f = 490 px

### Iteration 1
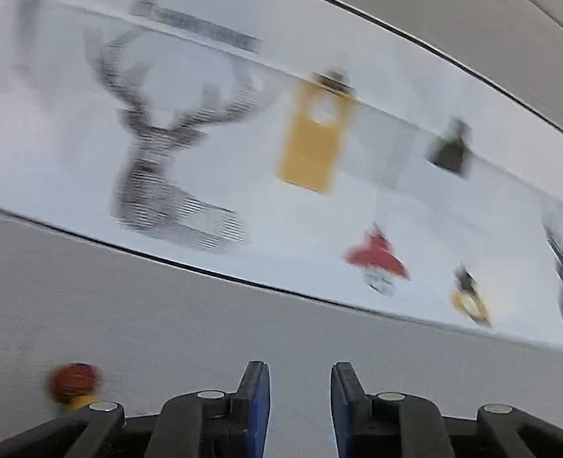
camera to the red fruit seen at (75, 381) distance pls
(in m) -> 0.266

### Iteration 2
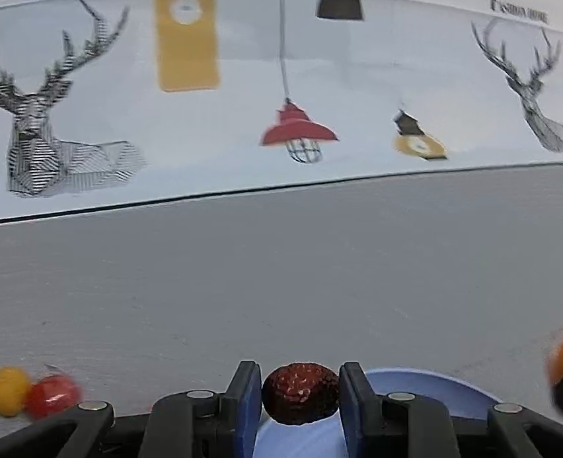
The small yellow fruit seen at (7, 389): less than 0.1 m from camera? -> No
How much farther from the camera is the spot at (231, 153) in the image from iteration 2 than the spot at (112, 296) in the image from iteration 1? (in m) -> 0.102
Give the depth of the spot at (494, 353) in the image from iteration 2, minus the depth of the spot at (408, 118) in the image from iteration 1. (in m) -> -0.208
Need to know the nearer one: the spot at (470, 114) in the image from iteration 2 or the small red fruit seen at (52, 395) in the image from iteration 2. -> small red fruit seen at (52, 395) in the image from iteration 2
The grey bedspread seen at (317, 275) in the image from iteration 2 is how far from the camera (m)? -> 0.359
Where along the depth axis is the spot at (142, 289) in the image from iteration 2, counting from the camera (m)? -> 0.323
